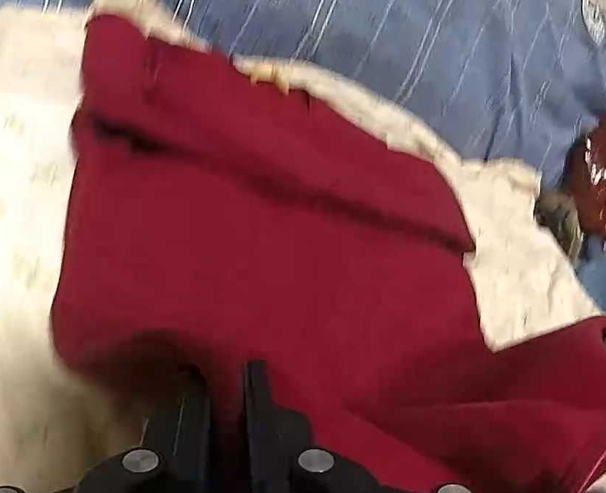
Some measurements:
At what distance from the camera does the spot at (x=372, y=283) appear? It's 13.3 in away.
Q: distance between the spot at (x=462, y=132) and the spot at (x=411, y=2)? Roughly 8.6 in in a straight line.
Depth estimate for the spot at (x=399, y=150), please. Estimated at 19.5 in.
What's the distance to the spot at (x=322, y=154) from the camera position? Around 14.9 in.
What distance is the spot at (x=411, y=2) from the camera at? Depth: 20.2 in.
